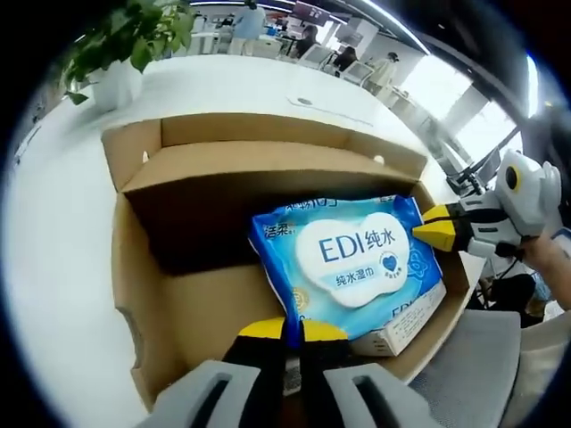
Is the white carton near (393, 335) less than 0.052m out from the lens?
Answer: No
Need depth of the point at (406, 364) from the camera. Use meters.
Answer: Roughly 0.090m
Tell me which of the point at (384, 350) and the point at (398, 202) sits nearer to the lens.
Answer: The point at (384, 350)
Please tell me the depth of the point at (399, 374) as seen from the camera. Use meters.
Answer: Roughly 0.081m
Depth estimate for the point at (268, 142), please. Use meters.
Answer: Roughly 0.231m
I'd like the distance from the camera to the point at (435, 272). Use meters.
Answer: Roughly 0.145m
